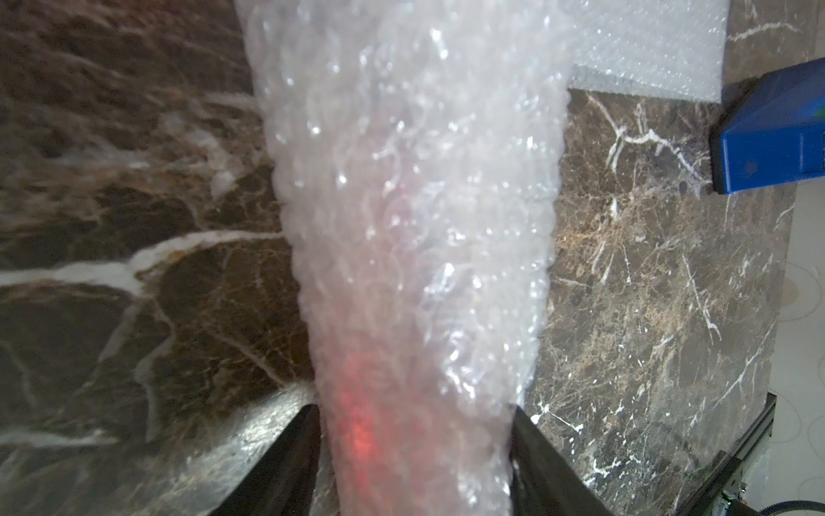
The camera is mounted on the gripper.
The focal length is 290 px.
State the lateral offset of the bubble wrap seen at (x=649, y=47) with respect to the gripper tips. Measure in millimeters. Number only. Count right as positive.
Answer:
+165
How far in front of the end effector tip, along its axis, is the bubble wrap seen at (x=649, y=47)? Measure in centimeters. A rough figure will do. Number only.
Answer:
17
